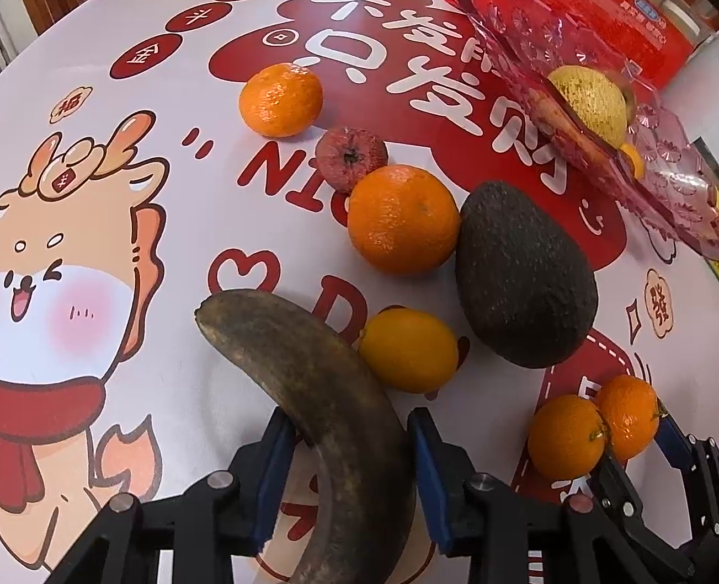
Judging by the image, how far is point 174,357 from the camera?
4.75 inches

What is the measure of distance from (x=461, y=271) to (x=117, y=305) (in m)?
0.145

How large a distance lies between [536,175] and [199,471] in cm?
24.4

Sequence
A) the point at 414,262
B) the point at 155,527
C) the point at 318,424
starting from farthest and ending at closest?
the point at 414,262
the point at 318,424
the point at 155,527

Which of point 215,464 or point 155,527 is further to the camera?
point 215,464

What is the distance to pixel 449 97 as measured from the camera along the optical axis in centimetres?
19.8

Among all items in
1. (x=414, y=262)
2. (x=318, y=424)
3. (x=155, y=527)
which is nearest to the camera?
(x=155, y=527)

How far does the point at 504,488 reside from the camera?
0.229 ft

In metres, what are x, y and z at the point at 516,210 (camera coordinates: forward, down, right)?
(0.118, -0.032, 0.060)

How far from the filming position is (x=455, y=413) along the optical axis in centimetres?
13.5

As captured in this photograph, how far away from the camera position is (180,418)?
11.4 cm

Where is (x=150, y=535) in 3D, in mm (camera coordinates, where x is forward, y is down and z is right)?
(54, 57, -50)

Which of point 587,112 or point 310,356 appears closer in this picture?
point 310,356

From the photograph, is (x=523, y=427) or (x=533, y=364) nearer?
(x=533, y=364)

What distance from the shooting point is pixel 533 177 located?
0.189m

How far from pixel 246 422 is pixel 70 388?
8.7 cm

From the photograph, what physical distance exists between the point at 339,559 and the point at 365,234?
0.373 feet

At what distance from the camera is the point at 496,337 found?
0.379 ft

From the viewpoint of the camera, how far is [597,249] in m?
0.184

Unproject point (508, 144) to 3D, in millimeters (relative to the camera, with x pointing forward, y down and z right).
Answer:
(194, -100, 98)

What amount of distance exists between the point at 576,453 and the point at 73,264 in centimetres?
24.7

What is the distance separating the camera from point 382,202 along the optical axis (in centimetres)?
11.9

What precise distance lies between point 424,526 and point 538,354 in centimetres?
8.6
